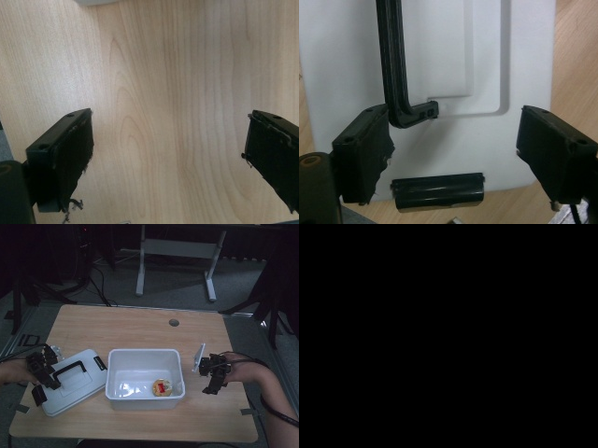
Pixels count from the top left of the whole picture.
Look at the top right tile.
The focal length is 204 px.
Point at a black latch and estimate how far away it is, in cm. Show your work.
Position in the image: (438, 191)
Opposite edges: (392, 196), (483, 189)
Apparent span = √((483 - 392)² + (196 - 189)²) = 91 px
Physical span ≈ 6.8 cm
Depth = focal length · physical span / apparent span = 204 · 6.8 / 91 = 15.2 cm
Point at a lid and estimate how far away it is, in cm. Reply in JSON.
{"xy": [448, 56], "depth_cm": 14.3}
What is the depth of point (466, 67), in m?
0.145
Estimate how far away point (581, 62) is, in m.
0.171
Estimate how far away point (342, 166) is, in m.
0.069
